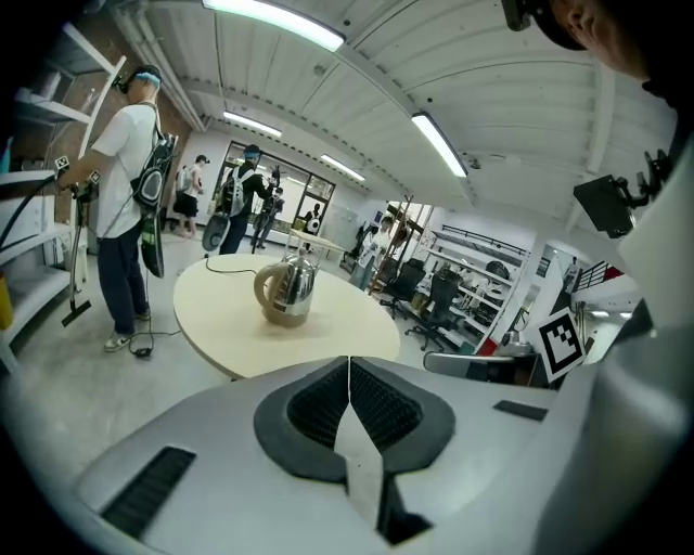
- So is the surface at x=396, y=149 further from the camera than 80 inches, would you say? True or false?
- True.
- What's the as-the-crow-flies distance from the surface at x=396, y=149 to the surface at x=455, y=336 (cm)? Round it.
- That's roughly 355 centimeters.
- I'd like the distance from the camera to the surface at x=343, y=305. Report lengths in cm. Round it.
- Depth: 82 centimeters.
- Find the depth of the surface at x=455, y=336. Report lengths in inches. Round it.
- Roughly 95 inches.
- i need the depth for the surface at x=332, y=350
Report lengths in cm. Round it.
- Somewhere near 47 centimeters.
